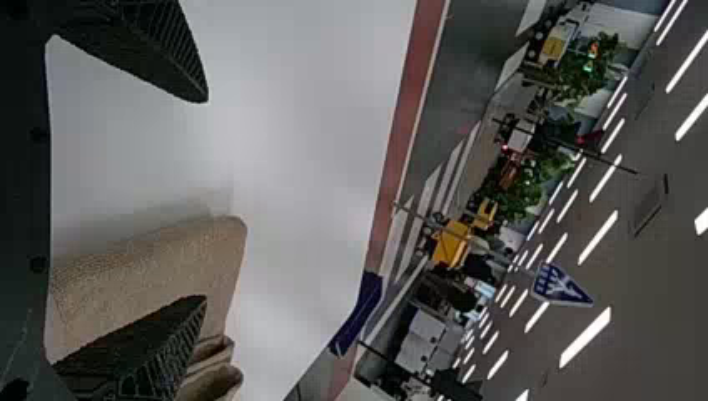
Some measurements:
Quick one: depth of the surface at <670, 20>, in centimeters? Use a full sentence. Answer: From the look of it, the surface at <670, 20> is 762 cm from the camera.
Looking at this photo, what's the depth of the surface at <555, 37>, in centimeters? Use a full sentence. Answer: The camera is separated from the surface at <555, 37> by 697 cm.
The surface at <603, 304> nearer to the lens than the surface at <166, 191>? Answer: No.
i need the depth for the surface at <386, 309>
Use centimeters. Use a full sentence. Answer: The distance from the camera to the surface at <386, 309> is 590 cm.
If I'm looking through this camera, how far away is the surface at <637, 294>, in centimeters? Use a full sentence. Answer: The camera is separated from the surface at <637, 294> by 393 cm.
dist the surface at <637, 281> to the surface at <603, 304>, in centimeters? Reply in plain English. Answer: Straight-line distance, the surface at <637, 281> to the surface at <603, 304>: 62 cm.
